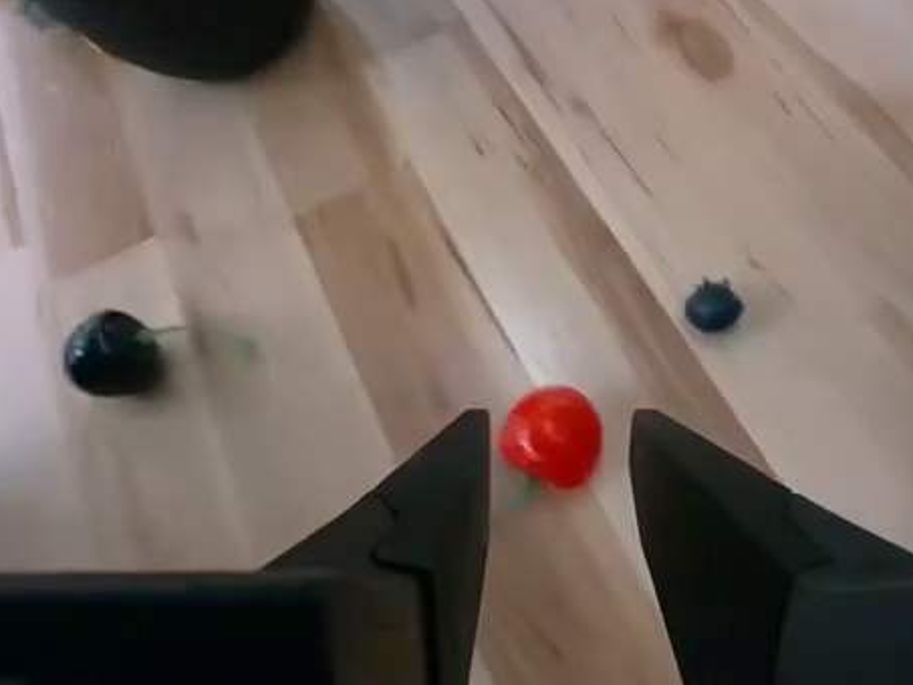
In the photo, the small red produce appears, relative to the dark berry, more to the left.
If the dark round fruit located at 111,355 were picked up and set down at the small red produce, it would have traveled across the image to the right.
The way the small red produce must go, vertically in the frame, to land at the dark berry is up.
